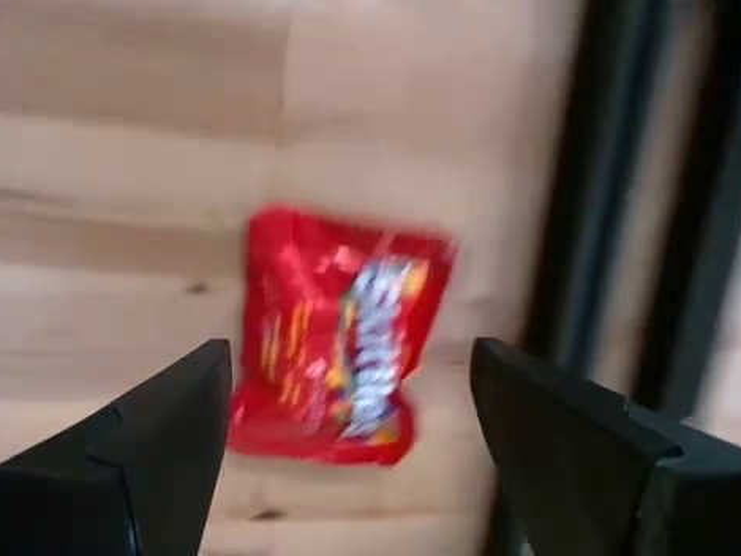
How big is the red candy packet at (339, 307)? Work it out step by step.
Real size ~ 8.2 cm
Opposite edges: (312, 459), (354, 224)
Apparent size = sqrt((354 - 312)**2 + (459 - 224)**2) = 239 px
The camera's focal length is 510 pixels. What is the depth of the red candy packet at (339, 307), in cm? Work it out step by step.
Depth = focal length * real size / apparent size = 510 * 8.2 / 239 = 17.5 cm
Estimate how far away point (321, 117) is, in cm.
16.7
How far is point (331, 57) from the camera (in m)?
0.164
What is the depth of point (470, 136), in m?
0.180
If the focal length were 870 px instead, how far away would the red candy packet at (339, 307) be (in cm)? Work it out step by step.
Depth = focal length * real size / apparent size = 870 * 8.2 / 239 = 29.8 cm
